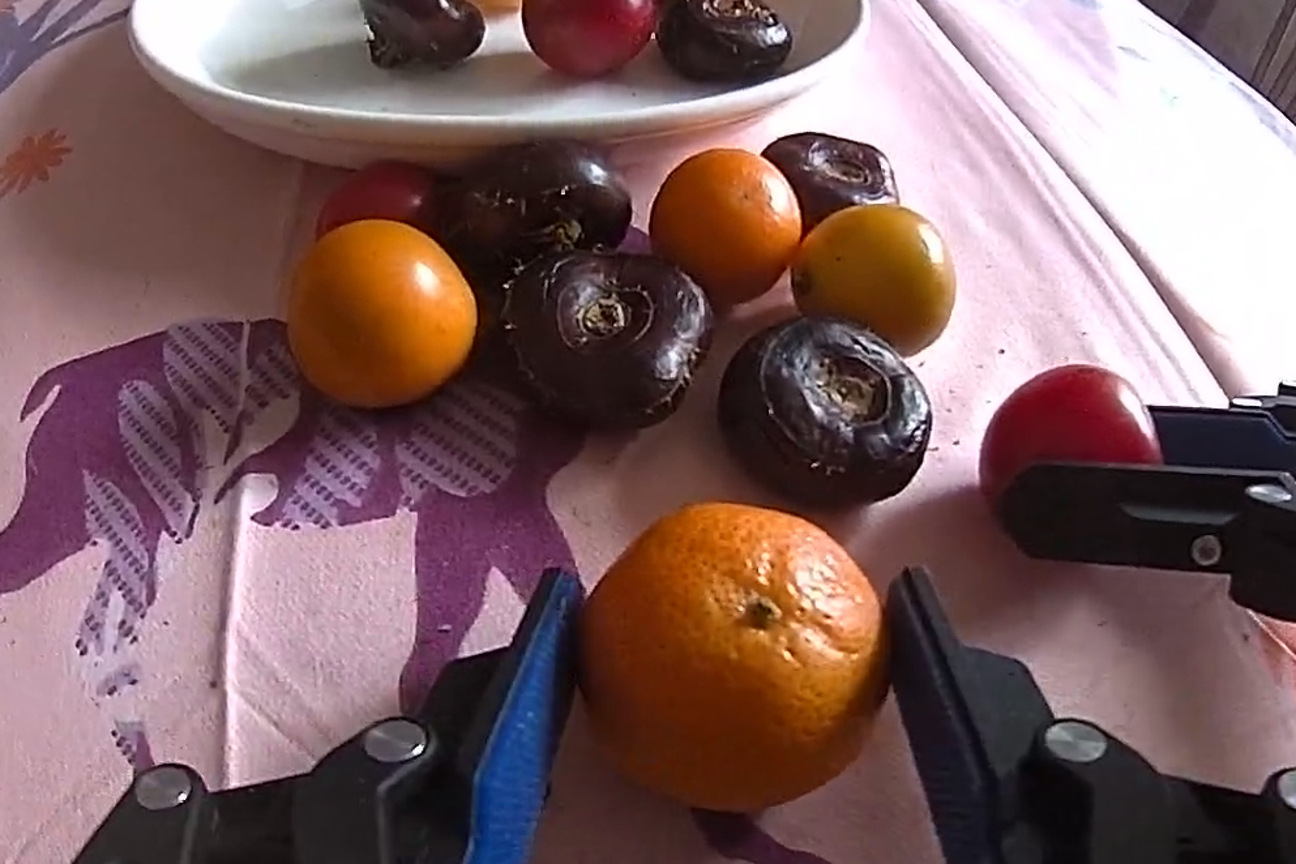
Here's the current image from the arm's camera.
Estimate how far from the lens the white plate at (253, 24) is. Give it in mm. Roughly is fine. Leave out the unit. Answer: 227
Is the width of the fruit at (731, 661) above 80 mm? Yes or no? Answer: No
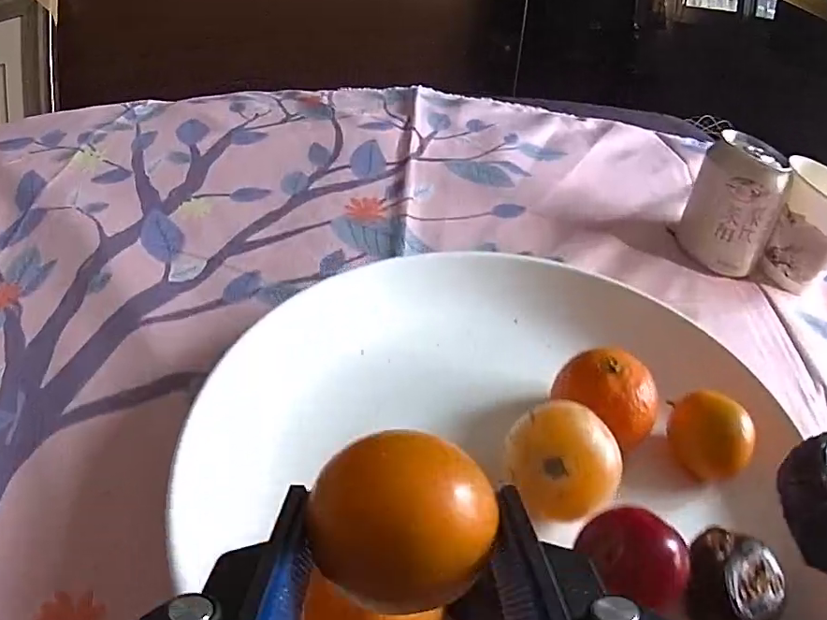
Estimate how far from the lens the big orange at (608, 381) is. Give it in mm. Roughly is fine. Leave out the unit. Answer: 211
